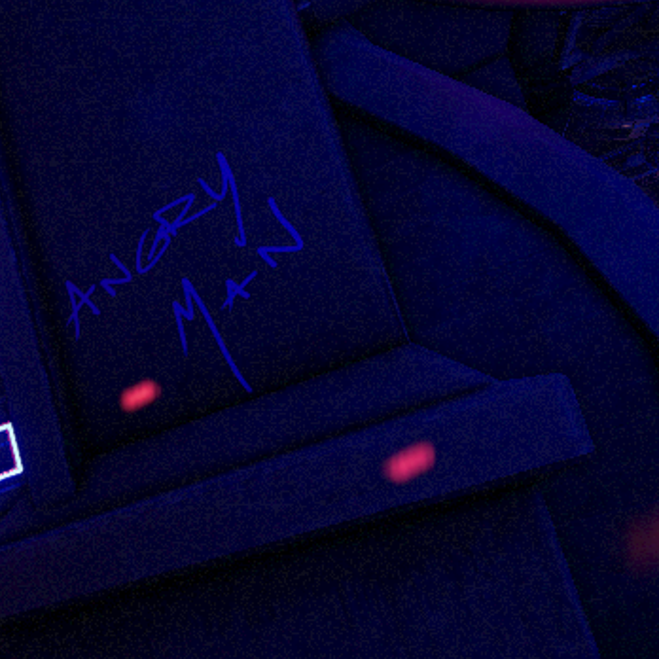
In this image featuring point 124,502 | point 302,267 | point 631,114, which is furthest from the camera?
point 631,114

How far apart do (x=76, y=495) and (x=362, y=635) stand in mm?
2264

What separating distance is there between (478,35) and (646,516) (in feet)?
20.7

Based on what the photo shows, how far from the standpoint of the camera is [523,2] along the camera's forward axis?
645 centimetres

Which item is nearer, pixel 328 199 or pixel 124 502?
pixel 124 502

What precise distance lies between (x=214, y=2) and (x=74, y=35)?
1.23 m

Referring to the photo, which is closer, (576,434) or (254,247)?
(576,434)

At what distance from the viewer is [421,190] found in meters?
6.93

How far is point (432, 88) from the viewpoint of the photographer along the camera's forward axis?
6760 millimetres

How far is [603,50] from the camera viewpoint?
17.0m

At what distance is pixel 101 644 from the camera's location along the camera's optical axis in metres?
3.75

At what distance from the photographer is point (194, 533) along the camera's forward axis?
3.48 m

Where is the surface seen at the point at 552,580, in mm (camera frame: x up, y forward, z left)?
(-1394, 3336, -1215)

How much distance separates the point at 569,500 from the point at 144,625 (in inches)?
168

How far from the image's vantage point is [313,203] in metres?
4.48

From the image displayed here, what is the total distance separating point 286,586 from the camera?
3594mm

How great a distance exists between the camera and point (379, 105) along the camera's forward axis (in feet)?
22.4

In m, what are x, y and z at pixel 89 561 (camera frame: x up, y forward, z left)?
(-1.49, 3.58, 1.55)

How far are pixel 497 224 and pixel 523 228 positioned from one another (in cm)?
26

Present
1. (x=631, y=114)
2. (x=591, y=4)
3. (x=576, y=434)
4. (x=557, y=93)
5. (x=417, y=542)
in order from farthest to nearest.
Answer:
(x=631, y=114)
(x=557, y=93)
(x=591, y=4)
(x=417, y=542)
(x=576, y=434)

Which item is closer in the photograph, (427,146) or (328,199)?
(328,199)

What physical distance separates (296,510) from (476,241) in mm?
4174

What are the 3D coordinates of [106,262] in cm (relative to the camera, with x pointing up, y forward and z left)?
(52, 474, 177)
